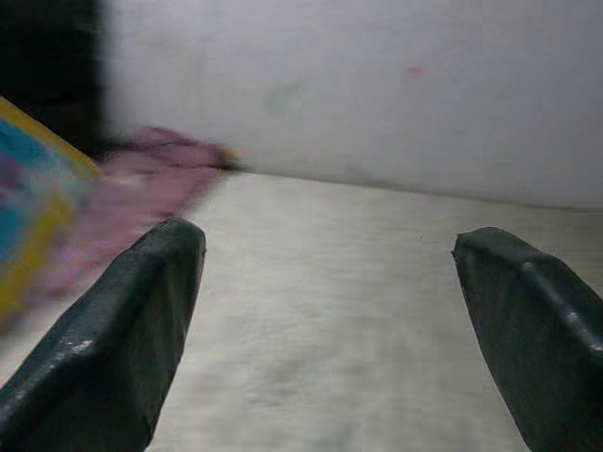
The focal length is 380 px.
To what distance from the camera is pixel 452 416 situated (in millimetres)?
541

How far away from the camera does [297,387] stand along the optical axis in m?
0.57

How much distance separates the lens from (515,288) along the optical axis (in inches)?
2.93

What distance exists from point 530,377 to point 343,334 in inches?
24.89

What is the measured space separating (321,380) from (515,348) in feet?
1.81

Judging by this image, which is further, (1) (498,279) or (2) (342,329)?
(2) (342,329)

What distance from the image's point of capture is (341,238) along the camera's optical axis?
100.2cm

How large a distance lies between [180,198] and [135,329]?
1100 mm

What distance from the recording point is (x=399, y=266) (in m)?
0.90

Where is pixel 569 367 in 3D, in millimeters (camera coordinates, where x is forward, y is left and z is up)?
(61, -43, -23)

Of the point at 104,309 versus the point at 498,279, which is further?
the point at 498,279

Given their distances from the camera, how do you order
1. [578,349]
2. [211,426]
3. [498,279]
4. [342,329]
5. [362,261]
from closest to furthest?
[578,349] < [498,279] < [211,426] < [342,329] < [362,261]

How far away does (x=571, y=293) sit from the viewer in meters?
0.07

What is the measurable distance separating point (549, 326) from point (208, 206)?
1.12 meters

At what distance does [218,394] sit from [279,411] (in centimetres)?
9.3

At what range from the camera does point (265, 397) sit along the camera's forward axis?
54.9 centimetres

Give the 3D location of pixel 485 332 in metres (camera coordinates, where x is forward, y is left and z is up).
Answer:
(0.088, -0.042, -0.025)

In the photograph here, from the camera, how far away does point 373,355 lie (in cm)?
63.8

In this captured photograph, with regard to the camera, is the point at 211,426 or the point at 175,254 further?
the point at 211,426

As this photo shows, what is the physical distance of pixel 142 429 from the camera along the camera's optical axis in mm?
69

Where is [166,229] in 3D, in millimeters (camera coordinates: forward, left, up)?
(88, 31, -2)

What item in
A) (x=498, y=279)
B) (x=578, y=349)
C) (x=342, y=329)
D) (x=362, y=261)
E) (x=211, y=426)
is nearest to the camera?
(x=578, y=349)

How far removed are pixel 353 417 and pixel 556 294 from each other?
53.1cm
